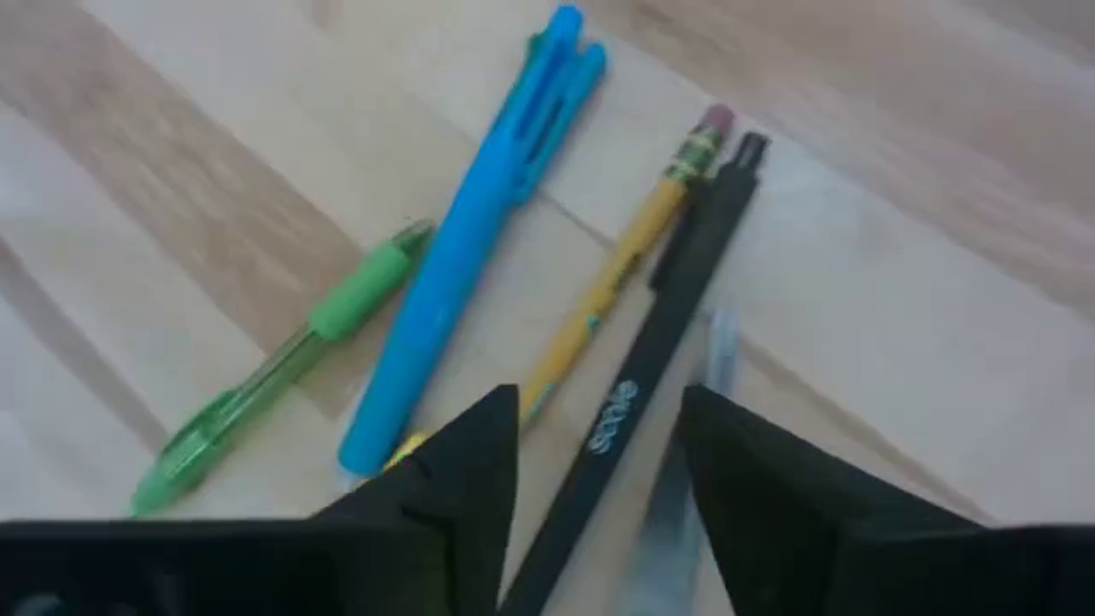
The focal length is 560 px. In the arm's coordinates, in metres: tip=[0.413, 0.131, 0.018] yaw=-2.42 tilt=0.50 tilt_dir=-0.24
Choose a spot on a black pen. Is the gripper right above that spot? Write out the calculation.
Black pen: pixel (630, 380)
Going straight down, the gripper lands at: (623, 392)
Gap right in the image ≈ 0.002 m
Gap up in the image ≈ 0.004 m
Image right, in the arm's axes = (cos(yaw), sin(yaw)) = (cos(-2.42), sin(-2.42)) = (-0.751, -0.661)
Image up, in the arm's axes = (-sin(yaw), cos(yaw)) = (0.661, -0.751)
Move = gap right × image right + gap up × image up = 0.002 × (-0.751, -0.661) + 0.004 × (0.661, -0.751) = (0.001, -0.004) m
Target = tip + move = (0.413, 0.131) + (0.001, -0.004) = (0.414, 0.127) m
Distance to move = √(0.001² + (-0.004)²) = 0.004 m
Lined up (within 0.02 m)? 0.004 < 0.02, so yes
